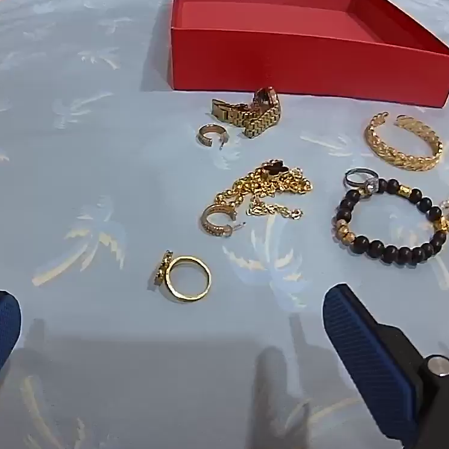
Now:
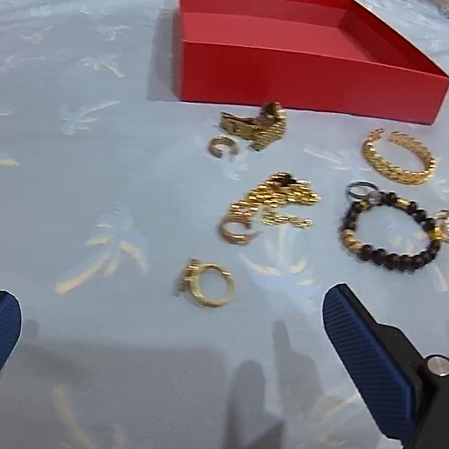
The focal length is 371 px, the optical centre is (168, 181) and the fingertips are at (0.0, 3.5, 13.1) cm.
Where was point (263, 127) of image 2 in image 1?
[256, 113]
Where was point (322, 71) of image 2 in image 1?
[324, 54]
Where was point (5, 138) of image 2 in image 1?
out of view
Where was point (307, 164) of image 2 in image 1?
[302, 151]
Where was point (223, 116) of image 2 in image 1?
[215, 103]
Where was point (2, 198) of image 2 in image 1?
out of view
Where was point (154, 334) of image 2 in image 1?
[126, 328]
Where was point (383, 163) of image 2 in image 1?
[385, 148]
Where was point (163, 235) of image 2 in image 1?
[143, 227]
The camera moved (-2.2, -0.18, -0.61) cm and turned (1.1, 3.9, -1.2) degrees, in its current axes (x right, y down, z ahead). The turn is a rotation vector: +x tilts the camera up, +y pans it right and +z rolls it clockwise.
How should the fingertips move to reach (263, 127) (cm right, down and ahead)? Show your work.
In image 1: (256, 113)
Lens distortion: small
Without the rotation = (256, 113) rotated by (-1.1, -3.9, 1.2) degrees = (231, 123)
Parallax in x = 231 - 263 = -32 px
Pixels from centre = 231 - 168 = 63 px
Depth = (focal length · move right - pixels from centre · move ahead) / parallax = (371 · (-2.2) - 63 · (-0.61)) / (-32) = (-816.2 - (-38.43)) / (-32) = -777.77 / (-32) = 24.3 cm
Right of the camera ≈ 6.4 cm
Down from the camera ≈ -3.6 cm
From the fingertips = (right, down, depth) - fingertips = (6.4, -3.6, 24.3) - (0.0, 3.5, 13.1) = (6.4, -7.1, 11.2) cm
Would closing now pinch that exact spot? no
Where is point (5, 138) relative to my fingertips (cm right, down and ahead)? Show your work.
In image 1: out of view, so can't triangulate
Depth ≈ 23.9 cm
Right of the camera ≈ -11.3 cm
Down from the camera ≈ -3.0 cm
From the fingertips = (right, down, depth) - fingertips = (-11.3, -3.0, 23.9) - (0.0, 3.5, 13.1) = (-11.3, -6.5, 10.8) cm
Would closing now pinch that exact spot? no
